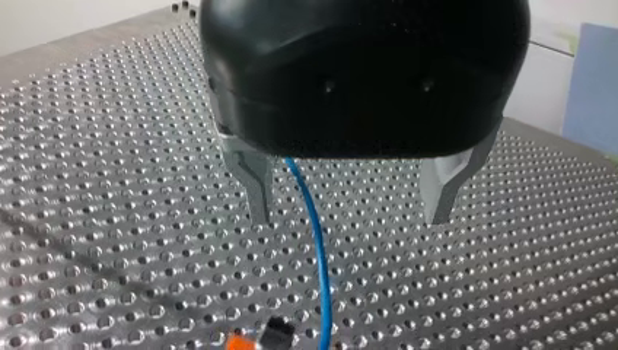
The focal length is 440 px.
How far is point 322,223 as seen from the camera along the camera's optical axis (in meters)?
0.367

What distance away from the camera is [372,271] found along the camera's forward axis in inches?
13.24

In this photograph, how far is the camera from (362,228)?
1.231ft

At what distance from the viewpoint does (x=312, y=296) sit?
30.7 cm

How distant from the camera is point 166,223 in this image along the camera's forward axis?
32.6cm

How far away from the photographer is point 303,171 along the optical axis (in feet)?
1.394

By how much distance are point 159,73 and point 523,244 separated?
430 millimetres

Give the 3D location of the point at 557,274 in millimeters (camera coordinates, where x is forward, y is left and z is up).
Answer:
(390, -215, -79)

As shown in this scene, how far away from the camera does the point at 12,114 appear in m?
0.385

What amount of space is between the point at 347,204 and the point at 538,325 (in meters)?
0.175

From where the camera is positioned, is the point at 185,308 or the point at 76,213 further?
the point at 76,213

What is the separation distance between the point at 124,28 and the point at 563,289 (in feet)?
1.937

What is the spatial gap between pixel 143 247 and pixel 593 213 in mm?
470

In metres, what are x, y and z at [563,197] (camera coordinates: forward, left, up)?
(0.508, -0.286, -0.015)

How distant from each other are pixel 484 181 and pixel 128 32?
1.585 ft

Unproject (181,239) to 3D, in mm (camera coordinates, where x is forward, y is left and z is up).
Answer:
(320, 95, -40)

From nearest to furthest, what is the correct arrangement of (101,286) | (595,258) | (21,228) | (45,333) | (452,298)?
(45,333), (101,286), (21,228), (452,298), (595,258)

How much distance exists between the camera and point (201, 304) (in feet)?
0.913

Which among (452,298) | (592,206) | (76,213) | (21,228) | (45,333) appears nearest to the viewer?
(45,333)

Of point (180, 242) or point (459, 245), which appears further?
point (459, 245)

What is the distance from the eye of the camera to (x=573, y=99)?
3.020 feet

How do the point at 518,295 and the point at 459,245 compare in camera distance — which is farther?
the point at 459,245

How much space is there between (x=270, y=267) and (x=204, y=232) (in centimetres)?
5.6
